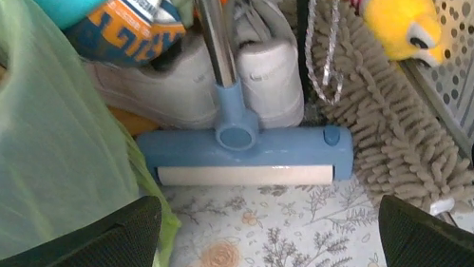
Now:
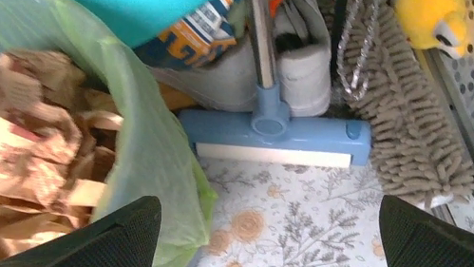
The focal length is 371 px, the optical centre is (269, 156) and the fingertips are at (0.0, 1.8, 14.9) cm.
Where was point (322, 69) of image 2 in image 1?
[289, 67]
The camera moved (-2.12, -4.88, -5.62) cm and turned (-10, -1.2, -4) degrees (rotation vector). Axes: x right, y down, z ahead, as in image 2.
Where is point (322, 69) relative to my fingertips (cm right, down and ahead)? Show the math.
Same point in image 1: (289, 67)
Lens distortion: small
With the camera's turn undone = (289, 67) rotated by (10, 1.2, 4) degrees = (307, -3)
Disparity in y = -3 - 69 = -72 px
Pixels from centre = -3 - 156 = -159 px
Depth = (focal length × move down - pixels from centre × move ahead) / disparity = (371 × (-4.88) - (-159) × (-5.62)) / (-72) = (-1810.48 - 893.58) / (-72) = -2704.06 / (-72) = 37.6 cm
Right of the camera = (x - centre x) × depth / focal length = (322 - 269) × 37.6 / 371 = 5.4 cm
Down from the camera = (y - centre y) × depth / focal length = (69 - 156) × 37.6 / 371 = -8.8 cm
From the fingertips = (right, down, depth) - fingertips = (5.4, -8.8, 37.6) - (0.0, 1.8, 14.9) = (5.4, -10.6, 22.7) cm
Between the fingers? no
